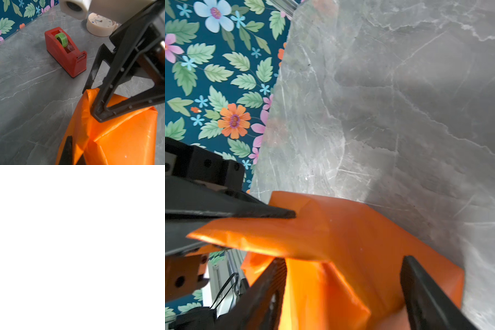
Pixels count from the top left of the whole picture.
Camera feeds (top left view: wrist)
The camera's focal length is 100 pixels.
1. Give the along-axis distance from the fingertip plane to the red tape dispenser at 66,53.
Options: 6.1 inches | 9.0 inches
9.0 inches
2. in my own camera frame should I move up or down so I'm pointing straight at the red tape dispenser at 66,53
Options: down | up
up
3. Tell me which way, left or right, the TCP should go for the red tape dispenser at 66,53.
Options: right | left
left
